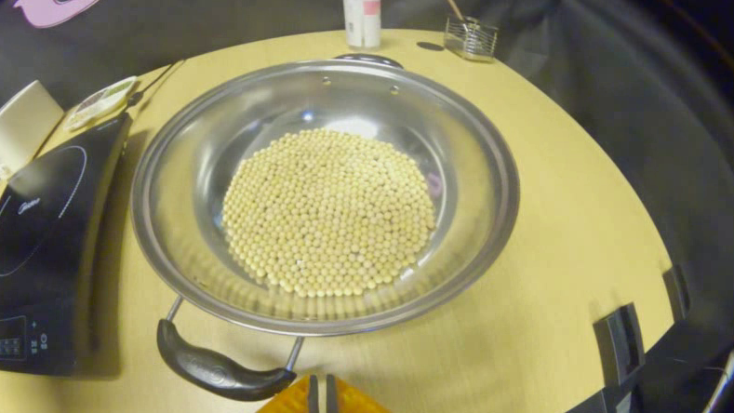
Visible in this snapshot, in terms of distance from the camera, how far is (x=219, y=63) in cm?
46.8

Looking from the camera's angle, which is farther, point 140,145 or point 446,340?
point 140,145

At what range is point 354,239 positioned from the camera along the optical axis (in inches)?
8.84

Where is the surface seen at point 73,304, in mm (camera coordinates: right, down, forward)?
(-224, 73, 133)

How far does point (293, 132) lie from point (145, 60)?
535mm

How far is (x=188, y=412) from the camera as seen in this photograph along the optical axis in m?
0.135

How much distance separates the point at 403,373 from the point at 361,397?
0.078 metres

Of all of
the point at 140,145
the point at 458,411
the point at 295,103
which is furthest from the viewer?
the point at 140,145

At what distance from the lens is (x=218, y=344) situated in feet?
0.575

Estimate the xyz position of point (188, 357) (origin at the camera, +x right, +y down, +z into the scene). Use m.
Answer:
(-0.083, 0.078, 0.104)

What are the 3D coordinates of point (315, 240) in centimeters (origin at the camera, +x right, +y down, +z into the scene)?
(-3.8, 2.9, 22.1)

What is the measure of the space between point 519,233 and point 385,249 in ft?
0.433

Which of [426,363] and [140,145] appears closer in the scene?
[426,363]

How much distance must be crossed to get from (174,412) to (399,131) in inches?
13.26

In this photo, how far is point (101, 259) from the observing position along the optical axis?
20.6cm

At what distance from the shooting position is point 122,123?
0.269 metres

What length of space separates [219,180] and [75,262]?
15.7 centimetres

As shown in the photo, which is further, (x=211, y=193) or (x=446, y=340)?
(x=211, y=193)

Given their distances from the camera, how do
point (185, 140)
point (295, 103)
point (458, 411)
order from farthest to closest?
point (295, 103)
point (185, 140)
point (458, 411)

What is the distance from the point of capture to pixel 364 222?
23.5 centimetres

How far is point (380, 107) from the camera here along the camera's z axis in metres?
0.281

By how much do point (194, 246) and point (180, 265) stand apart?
0.032 meters

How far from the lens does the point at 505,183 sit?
0.196m
